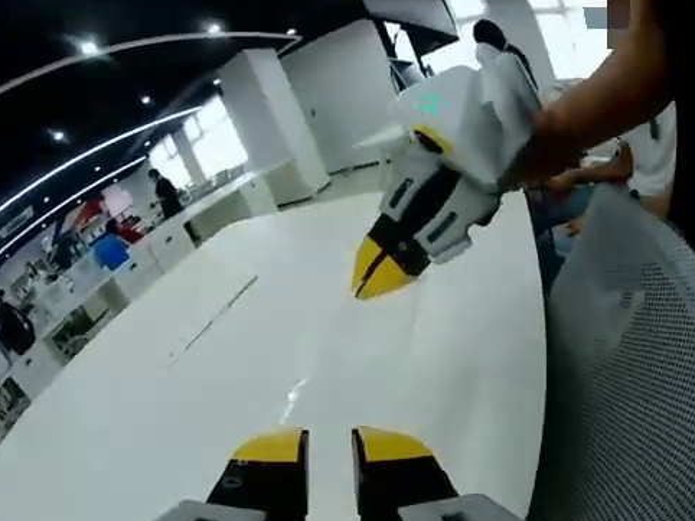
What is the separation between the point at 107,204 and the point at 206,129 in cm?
232.8

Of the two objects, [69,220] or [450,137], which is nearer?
[450,137]

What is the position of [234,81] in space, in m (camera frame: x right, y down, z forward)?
(-1.693, -2.851, 3.946)

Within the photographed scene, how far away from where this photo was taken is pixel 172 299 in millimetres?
805

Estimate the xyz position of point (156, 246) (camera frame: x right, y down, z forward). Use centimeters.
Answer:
(-156.5, -15.0, 216.0)

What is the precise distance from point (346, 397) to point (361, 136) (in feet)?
16.543

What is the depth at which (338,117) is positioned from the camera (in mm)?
4814

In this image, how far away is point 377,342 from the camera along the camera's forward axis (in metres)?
0.385

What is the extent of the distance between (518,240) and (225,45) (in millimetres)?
5113

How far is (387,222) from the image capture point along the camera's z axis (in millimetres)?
236

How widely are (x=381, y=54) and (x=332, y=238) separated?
14.991ft

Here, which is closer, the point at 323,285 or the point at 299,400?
the point at 299,400

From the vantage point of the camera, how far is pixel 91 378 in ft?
1.810

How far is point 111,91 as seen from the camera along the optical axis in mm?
2917

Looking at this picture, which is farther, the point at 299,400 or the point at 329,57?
the point at 329,57

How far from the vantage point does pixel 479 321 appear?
353 millimetres

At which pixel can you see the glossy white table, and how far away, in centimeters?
(173, 416), 36.6 centimeters

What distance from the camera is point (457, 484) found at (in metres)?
0.193
